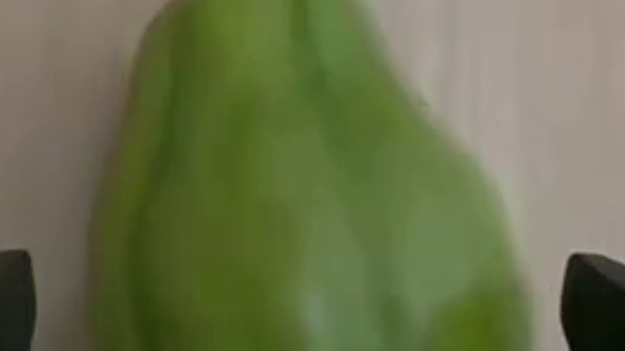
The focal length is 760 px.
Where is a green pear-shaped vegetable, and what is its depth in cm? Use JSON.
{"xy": [310, 297], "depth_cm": 10.3}
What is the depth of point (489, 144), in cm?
17.2
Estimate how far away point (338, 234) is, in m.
0.105
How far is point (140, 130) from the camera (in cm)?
12.3
